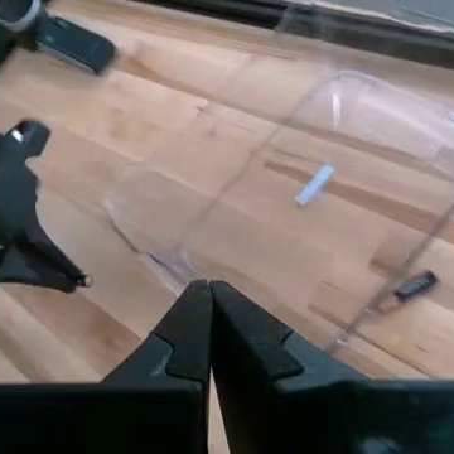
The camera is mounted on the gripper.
Question: what is distance of the pale battery seen at <314, 184> to the camera
Measure in cm.
Answer: approximately 33.9cm

Question: The gripper must shift which way to line up with the pale battery seen at <314, 184>, left or right?
Answer: right

